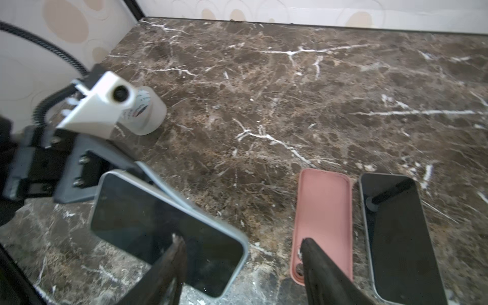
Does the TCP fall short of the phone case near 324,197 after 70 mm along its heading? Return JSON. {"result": true}
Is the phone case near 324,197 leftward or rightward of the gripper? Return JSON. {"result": "right"}
